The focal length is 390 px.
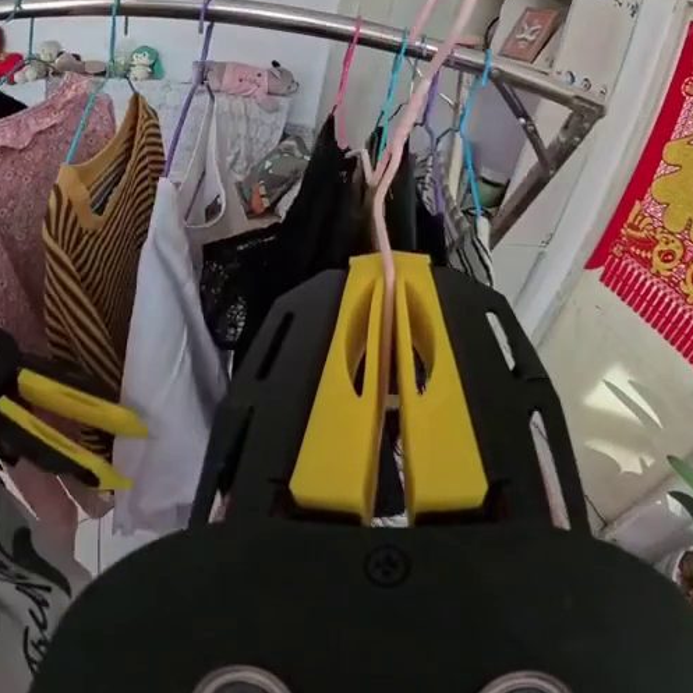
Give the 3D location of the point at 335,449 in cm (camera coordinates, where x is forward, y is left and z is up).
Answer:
(7.1, 0.2, -1.9)

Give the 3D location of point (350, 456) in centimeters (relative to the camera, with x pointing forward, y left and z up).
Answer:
(7.0, -0.1, -2.0)

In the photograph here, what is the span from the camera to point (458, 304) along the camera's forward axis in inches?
3.65

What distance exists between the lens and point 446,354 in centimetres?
8.3

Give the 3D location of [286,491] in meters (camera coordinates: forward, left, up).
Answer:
(0.068, 0.011, -0.026)

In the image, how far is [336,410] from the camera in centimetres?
7.6

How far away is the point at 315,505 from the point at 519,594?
35 mm

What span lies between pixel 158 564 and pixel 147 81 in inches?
80.64

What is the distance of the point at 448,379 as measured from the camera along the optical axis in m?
0.079

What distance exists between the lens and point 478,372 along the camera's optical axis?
79 millimetres

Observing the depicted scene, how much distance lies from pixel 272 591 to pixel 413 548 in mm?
20

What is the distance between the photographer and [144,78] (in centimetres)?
143.3

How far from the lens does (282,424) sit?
7.5 cm

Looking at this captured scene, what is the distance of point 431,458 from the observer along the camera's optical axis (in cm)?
6.8

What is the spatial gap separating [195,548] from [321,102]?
6.854 feet

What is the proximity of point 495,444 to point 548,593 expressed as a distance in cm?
2.9

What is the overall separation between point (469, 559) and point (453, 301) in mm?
60

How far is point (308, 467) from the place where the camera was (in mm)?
69
